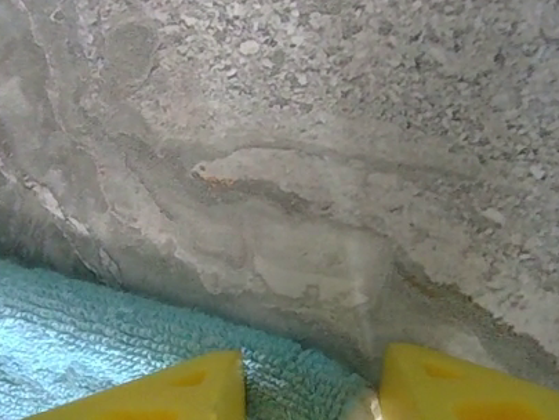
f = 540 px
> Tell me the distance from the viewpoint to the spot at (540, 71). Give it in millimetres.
Its depth is about 76 mm.
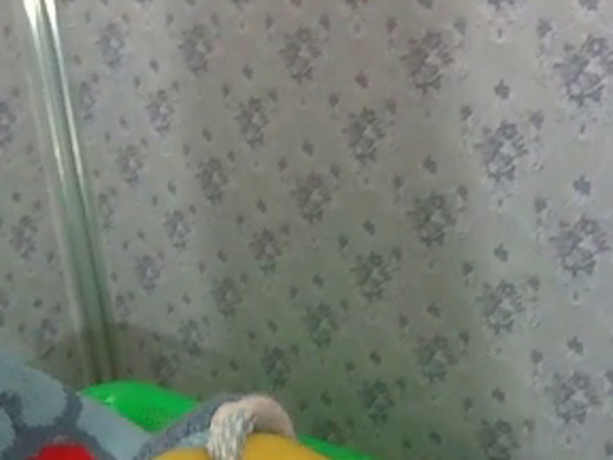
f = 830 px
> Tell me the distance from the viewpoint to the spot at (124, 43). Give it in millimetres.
Its depth is about 808 mm.
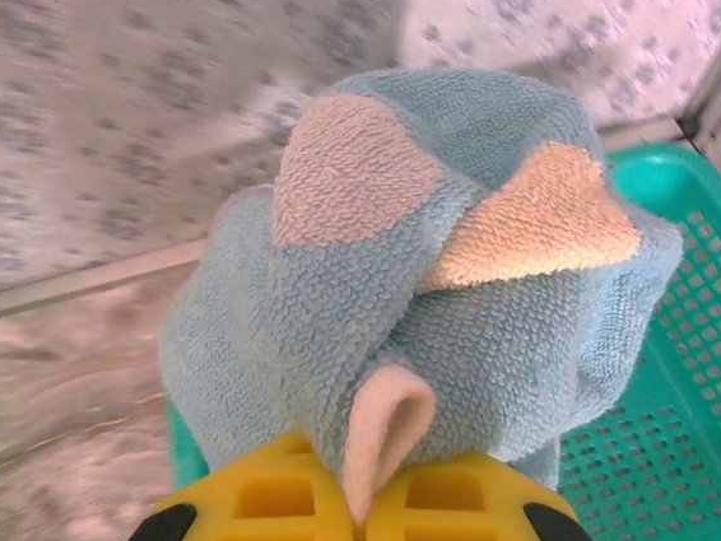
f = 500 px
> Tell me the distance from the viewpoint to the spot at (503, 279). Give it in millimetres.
Its depth is about 80 mm.
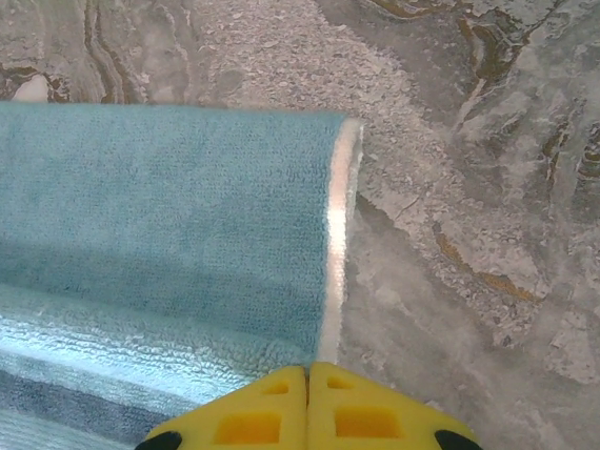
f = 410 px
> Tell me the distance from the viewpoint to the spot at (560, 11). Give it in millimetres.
Its depth is about 148 mm.
